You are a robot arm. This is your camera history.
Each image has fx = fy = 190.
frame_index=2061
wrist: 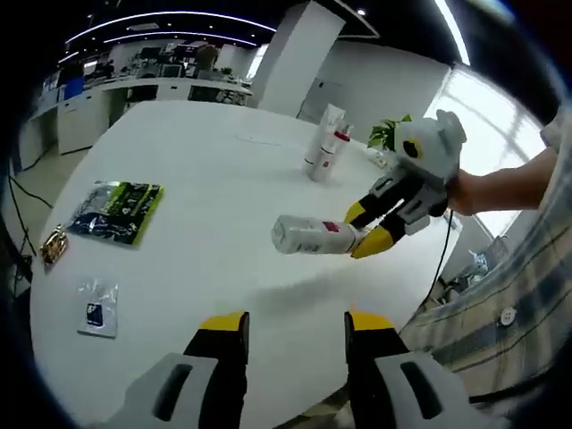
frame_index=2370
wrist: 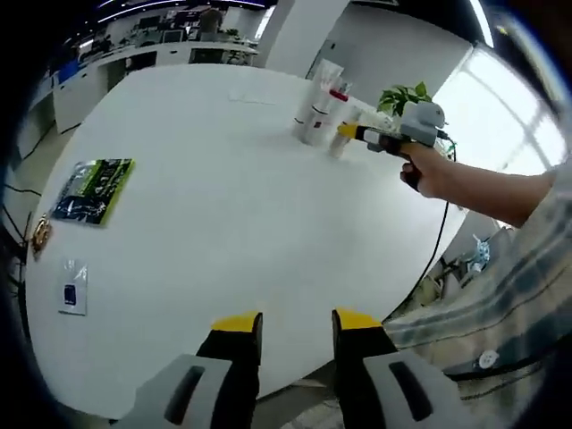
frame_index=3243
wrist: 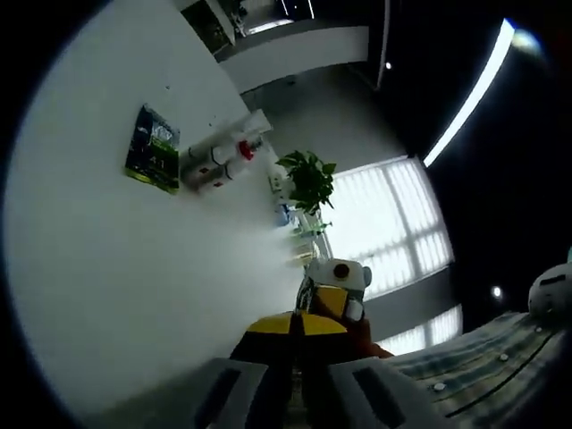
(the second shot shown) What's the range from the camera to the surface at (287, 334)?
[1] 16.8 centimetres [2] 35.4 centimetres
[1]
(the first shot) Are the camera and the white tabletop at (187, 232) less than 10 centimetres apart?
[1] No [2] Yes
[1]
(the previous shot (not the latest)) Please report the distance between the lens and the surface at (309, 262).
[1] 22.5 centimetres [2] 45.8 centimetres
[1]
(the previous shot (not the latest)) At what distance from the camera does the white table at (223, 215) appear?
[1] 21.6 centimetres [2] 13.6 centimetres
[1]
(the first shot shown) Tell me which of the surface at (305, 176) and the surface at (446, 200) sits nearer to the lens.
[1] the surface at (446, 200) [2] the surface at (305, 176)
[1]
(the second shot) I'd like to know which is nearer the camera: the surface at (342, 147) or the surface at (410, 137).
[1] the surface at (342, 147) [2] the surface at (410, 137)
[2]
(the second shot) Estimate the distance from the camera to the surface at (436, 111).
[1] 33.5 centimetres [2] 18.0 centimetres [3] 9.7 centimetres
[2]
